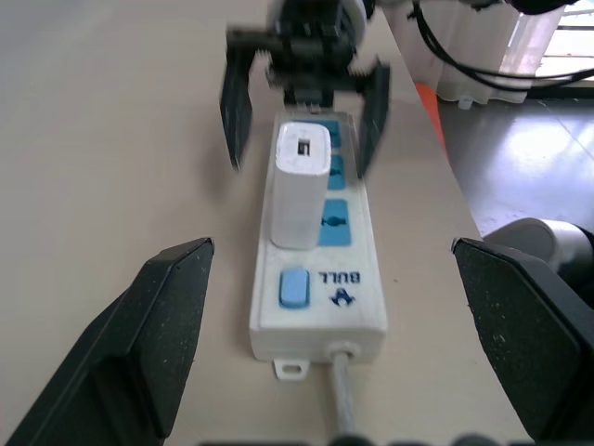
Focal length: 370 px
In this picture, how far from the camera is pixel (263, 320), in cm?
About 14.6 centimetres.
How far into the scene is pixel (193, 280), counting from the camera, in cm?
About 8.8 centimetres.
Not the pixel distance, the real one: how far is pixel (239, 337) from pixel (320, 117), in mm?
About 149 millimetres.
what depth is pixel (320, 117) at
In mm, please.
About 243 millimetres.
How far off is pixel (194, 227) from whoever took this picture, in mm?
About 218 millimetres.
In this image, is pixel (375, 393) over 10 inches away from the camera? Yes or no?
No.
